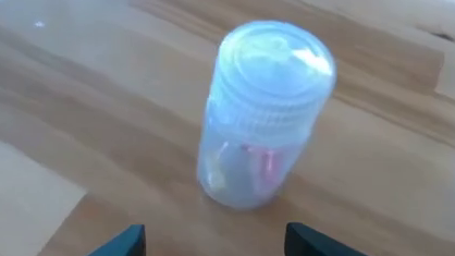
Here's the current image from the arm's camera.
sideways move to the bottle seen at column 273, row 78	1.2 centimeters to the right
